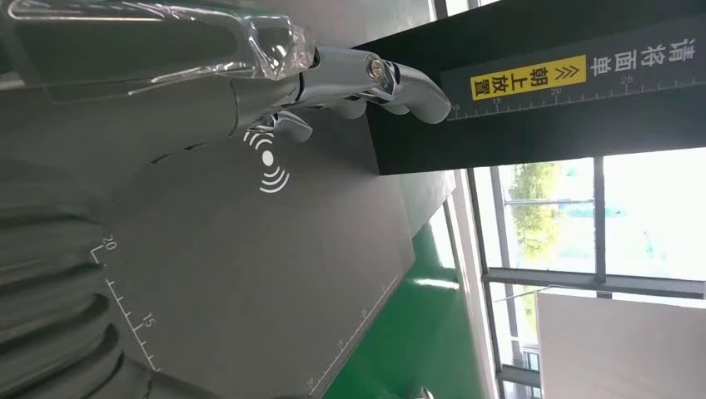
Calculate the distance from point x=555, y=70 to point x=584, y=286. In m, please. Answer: 3.383 m.
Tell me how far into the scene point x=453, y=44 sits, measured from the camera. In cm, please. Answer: 33.4 cm.
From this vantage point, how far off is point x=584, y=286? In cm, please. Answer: 304.7 cm.
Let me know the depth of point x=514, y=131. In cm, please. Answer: 33.6 cm.
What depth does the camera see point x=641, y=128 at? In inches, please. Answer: 11.2 in.
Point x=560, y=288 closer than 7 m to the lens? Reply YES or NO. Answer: YES.
